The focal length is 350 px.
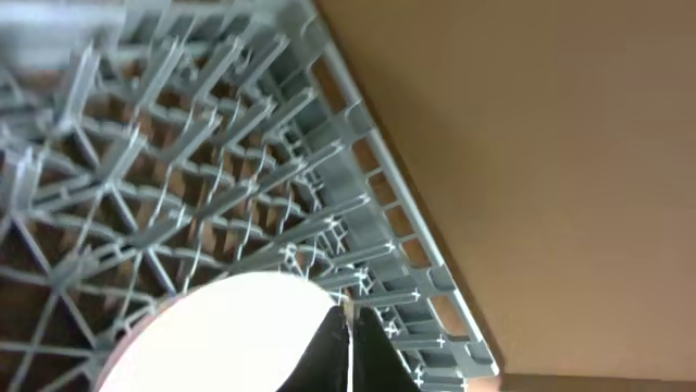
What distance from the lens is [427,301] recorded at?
39.1cm

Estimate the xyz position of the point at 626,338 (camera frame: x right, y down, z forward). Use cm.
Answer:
(36.2, 18.4, 44.9)

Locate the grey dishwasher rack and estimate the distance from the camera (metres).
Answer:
(219, 163), 0.323 metres

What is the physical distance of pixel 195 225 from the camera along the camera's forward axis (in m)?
0.291

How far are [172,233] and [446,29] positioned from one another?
0.398 metres

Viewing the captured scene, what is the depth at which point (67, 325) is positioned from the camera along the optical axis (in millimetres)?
217

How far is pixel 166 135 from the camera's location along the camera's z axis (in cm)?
29.8

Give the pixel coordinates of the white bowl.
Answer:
(230, 338)

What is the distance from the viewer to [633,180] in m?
0.385

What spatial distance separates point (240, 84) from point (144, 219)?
0.558 feet

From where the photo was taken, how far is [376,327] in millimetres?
79

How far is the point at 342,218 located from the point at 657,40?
14.22 inches

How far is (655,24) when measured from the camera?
0.343m

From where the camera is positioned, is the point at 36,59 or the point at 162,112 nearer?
the point at 36,59

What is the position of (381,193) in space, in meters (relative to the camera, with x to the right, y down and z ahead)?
(0.039, -0.002, 0.385)

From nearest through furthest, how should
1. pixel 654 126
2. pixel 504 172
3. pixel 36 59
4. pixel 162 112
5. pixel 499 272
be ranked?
pixel 36 59 < pixel 162 112 < pixel 654 126 < pixel 504 172 < pixel 499 272

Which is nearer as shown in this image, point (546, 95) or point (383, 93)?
point (546, 95)

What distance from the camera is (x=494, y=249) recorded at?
0.500 meters

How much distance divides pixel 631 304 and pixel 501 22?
0.378 m
